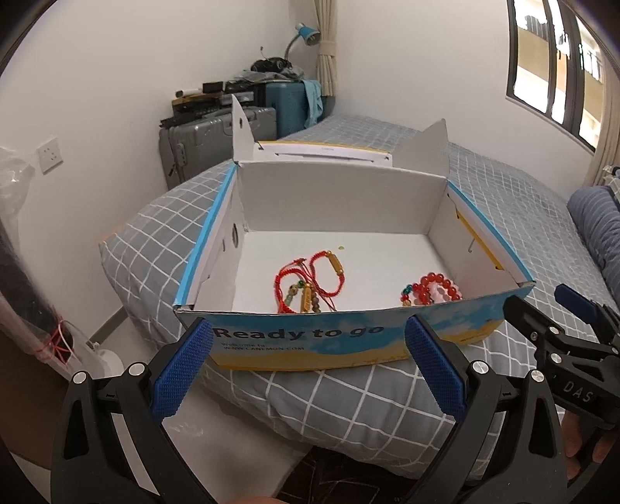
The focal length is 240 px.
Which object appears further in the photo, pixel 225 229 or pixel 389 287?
pixel 389 287

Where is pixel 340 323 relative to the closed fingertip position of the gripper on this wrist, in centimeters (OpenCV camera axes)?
(2.2, 1.2, 2.6)

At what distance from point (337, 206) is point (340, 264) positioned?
9.0 centimetres

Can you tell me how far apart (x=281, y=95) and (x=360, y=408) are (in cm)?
110.0

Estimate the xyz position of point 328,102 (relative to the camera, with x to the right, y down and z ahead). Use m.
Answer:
(0.120, -0.929, 1.237)

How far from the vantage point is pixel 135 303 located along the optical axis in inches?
12.21

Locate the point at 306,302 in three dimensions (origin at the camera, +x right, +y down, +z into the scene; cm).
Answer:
(-0.2, 5.6, 27.3)

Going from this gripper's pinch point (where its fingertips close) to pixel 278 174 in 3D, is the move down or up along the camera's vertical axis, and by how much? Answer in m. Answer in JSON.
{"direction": "up", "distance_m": 0.146}

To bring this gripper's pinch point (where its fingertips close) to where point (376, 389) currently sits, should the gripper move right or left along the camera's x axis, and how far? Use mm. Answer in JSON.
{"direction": "right", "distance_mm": 71}

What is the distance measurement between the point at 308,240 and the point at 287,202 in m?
0.067

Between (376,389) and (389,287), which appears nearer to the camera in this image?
(376,389)

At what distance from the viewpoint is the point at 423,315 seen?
0.528 feet

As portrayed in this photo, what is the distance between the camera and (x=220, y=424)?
0.615 meters

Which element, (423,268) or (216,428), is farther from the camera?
(216,428)

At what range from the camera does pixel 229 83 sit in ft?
2.678

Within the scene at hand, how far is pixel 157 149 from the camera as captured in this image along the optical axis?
0.714 m

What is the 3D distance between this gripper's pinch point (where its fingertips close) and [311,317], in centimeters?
1.9

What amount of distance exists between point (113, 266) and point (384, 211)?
0.501 meters

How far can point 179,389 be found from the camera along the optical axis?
0.070 m

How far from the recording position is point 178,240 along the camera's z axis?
351 mm

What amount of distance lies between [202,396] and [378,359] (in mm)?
763

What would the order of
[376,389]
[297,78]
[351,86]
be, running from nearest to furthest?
[376,389], [297,78], [351,86]

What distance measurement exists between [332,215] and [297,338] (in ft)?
0.787

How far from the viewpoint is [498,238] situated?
0.227 meters

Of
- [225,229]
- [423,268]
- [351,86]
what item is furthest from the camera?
[351,86]

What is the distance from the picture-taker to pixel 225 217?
0.247 metres

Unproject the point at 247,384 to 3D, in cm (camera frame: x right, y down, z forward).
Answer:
(-6.7, 14.3, 22.7)
